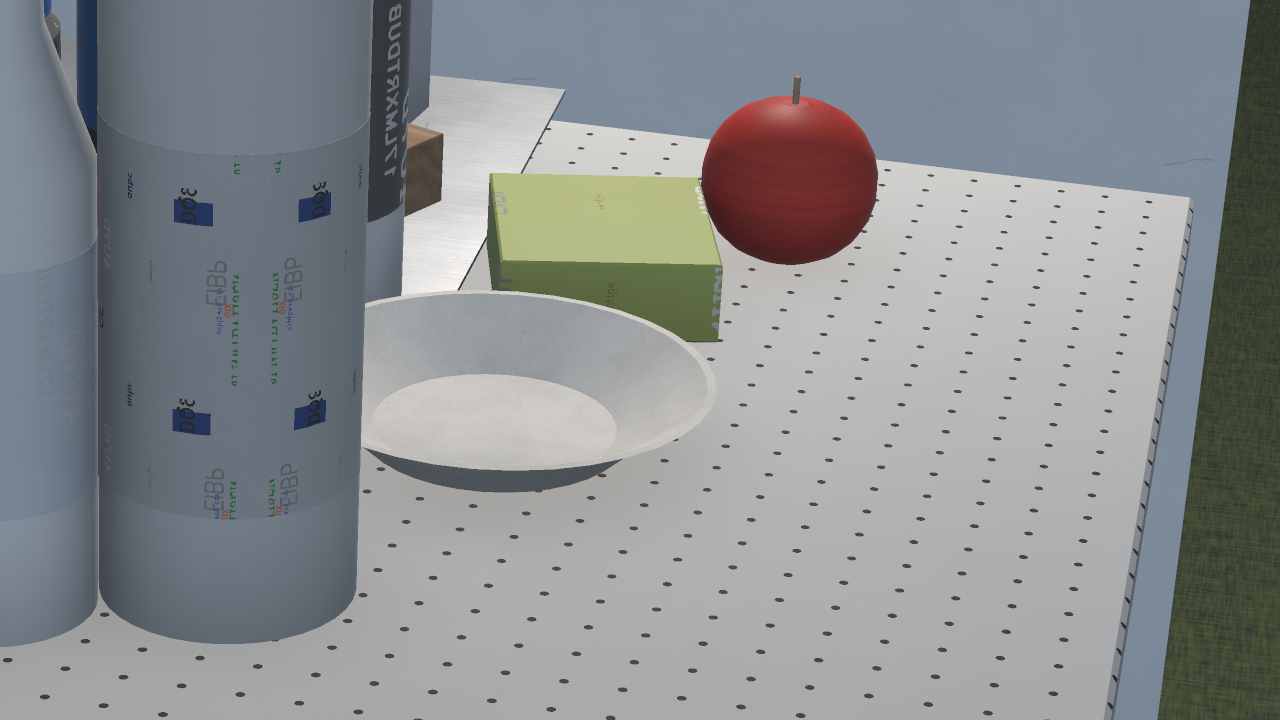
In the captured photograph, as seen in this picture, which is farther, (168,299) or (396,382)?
(396,382)

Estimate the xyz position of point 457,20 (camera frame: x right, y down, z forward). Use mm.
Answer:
(-90, -168, 1811)

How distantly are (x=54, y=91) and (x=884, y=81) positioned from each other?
0.831 m

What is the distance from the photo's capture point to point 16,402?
1015 millimetres

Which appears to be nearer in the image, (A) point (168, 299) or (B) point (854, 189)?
(A) point (168, 299)

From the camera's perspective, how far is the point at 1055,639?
1.085m

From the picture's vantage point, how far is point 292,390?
1.028 metres

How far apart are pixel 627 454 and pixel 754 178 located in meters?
0.207

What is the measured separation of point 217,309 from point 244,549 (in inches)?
2.93

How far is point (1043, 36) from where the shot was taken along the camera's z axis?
175.6 cm

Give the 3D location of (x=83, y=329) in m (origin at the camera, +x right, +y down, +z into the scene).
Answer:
(-0.155, -0.009, 1.024)

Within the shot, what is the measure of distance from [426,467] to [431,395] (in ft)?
0.249

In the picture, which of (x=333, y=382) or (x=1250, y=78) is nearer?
(x=333, y=382)

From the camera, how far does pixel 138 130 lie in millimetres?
999

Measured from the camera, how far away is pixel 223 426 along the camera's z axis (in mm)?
1026

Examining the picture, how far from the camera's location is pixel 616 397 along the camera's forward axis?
1207 millimetres

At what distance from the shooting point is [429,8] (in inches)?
57.09

